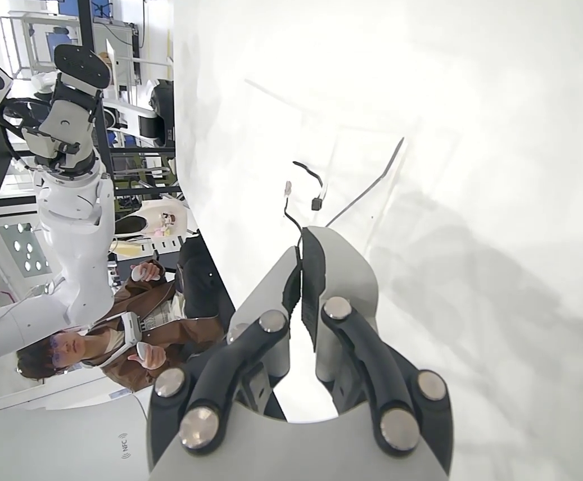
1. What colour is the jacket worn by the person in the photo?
The person's jacket is brown.
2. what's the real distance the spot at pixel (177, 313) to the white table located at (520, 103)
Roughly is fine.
51 inches
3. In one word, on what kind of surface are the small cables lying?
Table
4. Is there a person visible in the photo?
Yes, there is.
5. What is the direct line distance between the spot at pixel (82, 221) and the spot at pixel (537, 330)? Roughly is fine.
23 inches
